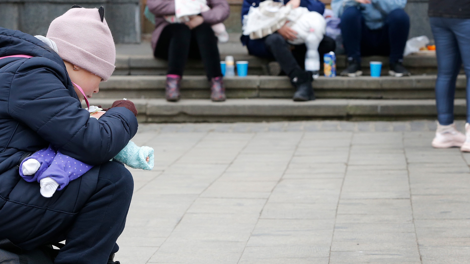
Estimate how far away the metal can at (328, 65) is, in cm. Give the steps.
Endpoints: (330, 51), (330, 77)
Real size ~ 27.8 cm
Apparent size = 77 - 51 = 26 px
Focal length ~ 1610 px
Depth = focal length * real size / apparent size = 1610 * 27.8 / 26 = 1721.5 cm
